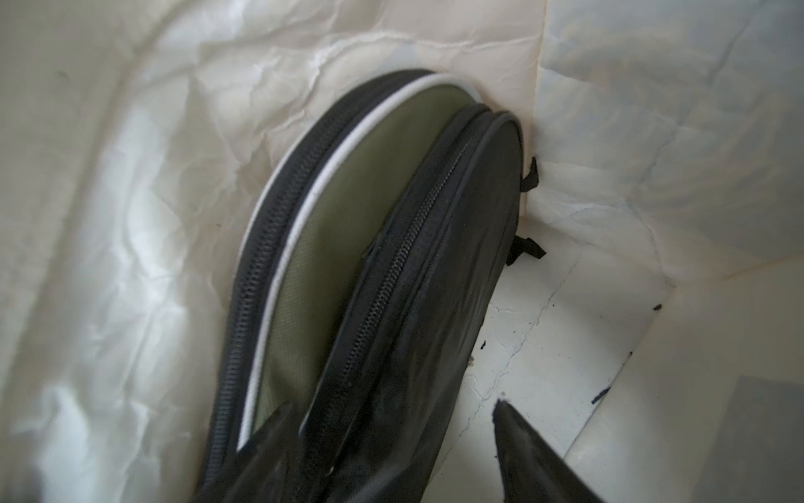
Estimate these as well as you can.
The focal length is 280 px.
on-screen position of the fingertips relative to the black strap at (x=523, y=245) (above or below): Below.
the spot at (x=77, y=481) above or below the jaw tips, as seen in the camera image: Below.
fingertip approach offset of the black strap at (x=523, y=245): 16.9 centimetres.
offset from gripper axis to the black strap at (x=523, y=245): 11.6 centimetres right, 2.1 centimetres down.
